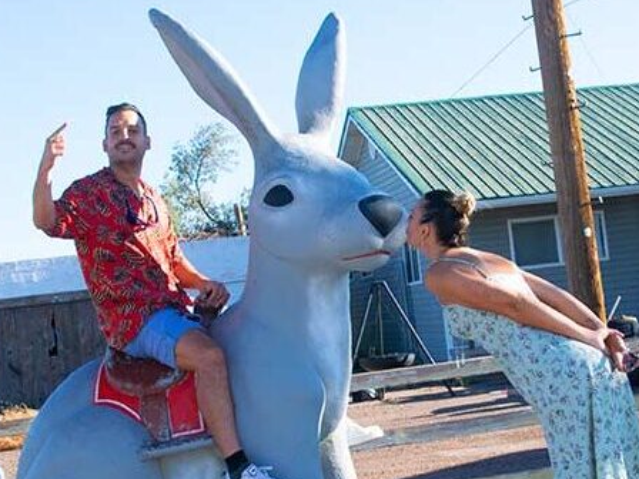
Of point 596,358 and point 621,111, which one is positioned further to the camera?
point 621,111

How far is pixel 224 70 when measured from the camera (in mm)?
5082

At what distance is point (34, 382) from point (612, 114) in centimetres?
1122

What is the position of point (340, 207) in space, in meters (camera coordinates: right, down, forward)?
(0.08, -0.12, 4.96)

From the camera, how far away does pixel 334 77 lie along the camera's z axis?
5.46 m

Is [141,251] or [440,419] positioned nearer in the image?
[141,251]

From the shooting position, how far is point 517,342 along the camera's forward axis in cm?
476

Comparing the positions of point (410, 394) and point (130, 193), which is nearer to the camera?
point (130, 193)

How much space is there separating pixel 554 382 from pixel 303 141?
4.42 feet

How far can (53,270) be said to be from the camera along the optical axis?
77.2 feet

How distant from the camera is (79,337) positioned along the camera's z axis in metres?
22.1

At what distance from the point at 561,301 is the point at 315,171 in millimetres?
1039

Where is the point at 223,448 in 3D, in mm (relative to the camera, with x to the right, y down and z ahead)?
(-344, 750, 4879)

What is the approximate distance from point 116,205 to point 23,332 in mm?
17683

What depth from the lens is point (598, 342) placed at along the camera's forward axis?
4749 mm

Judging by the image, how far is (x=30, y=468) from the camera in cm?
504

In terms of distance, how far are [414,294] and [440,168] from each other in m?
2.50

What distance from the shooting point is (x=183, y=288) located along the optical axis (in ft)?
17.4

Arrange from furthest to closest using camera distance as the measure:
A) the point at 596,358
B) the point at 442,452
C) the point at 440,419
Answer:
the point at 440,419, the point at 442,452, the point at 596,358

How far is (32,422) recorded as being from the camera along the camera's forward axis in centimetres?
539

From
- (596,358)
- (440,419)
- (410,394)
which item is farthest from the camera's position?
(410,394)

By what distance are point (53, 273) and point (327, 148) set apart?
1879cm

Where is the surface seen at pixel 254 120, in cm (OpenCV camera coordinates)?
(-24, -45, 510)
